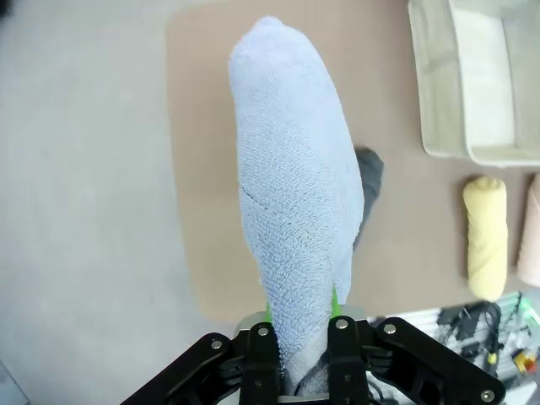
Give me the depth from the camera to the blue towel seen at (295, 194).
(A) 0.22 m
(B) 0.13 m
(B) 0.13 m
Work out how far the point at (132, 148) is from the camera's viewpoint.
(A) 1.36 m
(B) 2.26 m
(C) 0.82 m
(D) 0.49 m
(A) 1.36 m
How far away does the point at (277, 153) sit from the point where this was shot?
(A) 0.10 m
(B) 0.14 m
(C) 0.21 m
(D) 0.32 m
(B) 0.14 m
